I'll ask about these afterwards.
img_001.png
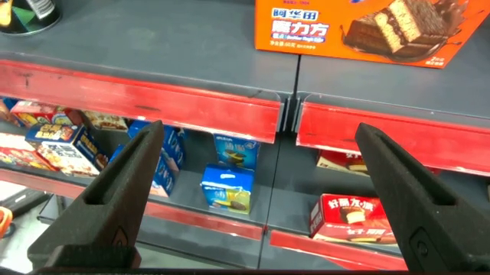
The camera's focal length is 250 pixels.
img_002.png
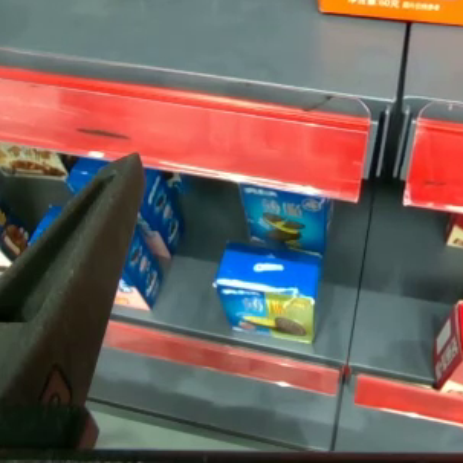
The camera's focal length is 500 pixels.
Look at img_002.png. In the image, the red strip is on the left.
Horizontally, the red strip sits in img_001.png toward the right.
